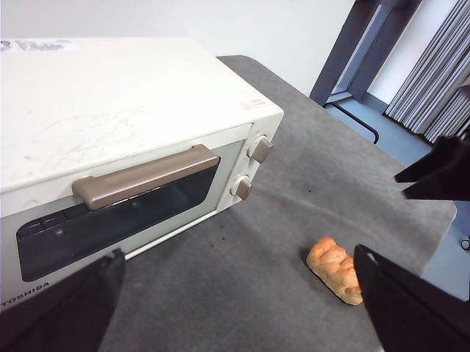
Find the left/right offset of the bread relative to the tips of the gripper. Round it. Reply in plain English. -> Probably 13cm right.
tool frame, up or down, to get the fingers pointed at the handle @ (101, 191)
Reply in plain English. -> Shift down.
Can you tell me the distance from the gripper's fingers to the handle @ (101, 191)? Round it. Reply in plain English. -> 17cm, roughly.
